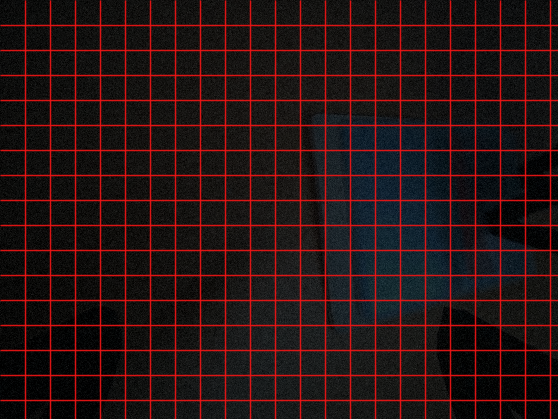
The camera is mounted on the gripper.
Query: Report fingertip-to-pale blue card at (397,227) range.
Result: ~10.7 centimeters
